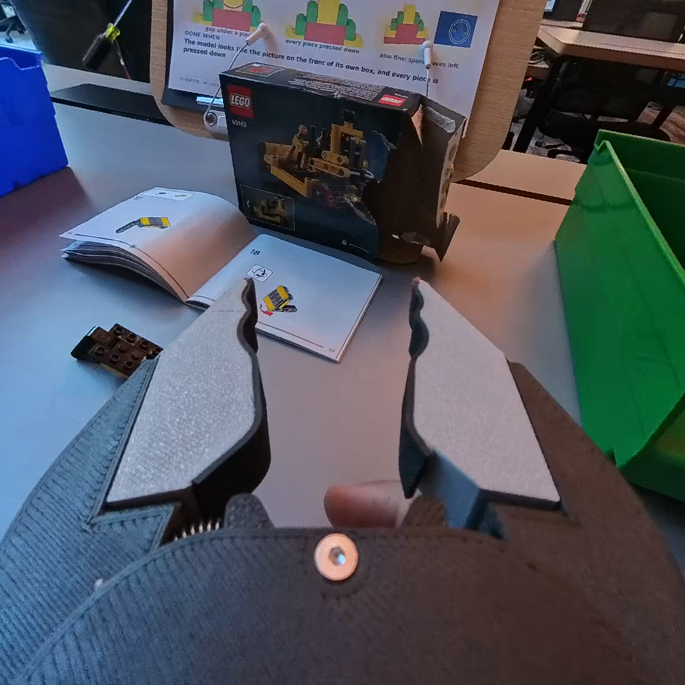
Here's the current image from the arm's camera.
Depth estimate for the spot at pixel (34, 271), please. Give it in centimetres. Along the camera's viewing axis, the spot at pixel (34, 271) is 25.6 centimetres out.
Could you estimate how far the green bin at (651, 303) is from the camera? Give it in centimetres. The green bin at (651, 303) is at a depth of 17.2 centimetres.
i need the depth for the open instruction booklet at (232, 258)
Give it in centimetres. In this image, the depth of the open instruction booklet at (232, 258) is roughly 28.8 centimetres.
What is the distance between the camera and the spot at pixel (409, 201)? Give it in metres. The distance from the camera to the spot at pixel (409, 201) is 0.266 metres.
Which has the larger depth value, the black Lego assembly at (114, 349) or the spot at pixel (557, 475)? Of the black Lego assembly at (114, 349) and the spot at pixel (557, 475), the camera is farther from the black Lego assembly at (114, 349).
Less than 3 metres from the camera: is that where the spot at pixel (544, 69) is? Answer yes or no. yes
